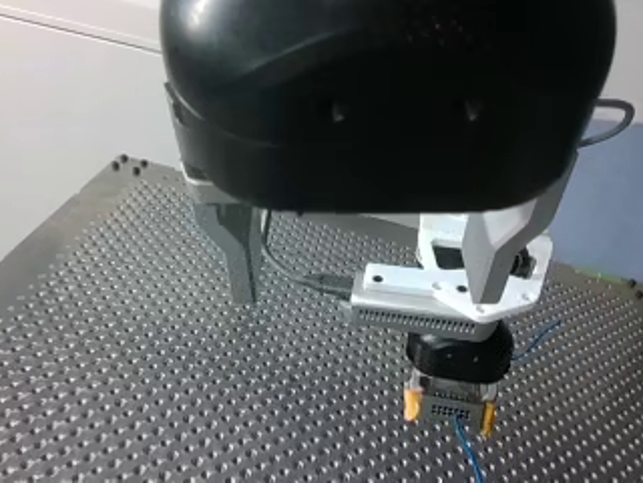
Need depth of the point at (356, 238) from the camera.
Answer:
84.7 centimetres
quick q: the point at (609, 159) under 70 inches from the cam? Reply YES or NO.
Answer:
YES
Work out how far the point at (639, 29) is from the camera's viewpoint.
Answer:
129.3 centimetres
